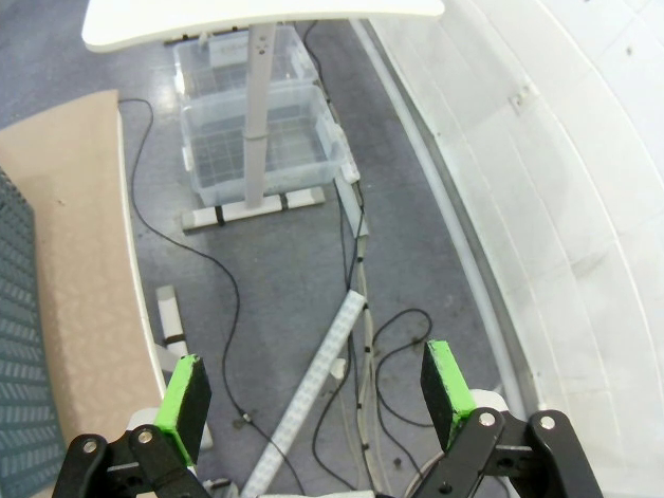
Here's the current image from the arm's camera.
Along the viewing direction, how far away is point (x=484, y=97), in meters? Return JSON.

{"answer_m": 1.156}

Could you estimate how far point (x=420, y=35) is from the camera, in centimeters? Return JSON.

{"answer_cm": 138.5}

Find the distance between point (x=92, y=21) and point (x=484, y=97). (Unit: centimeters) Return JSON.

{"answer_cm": 114.9}

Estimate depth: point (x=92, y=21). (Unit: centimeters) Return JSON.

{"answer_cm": 41.5}

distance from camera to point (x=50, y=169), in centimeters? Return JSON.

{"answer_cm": 33.4}

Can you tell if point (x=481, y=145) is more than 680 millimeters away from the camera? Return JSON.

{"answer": true}

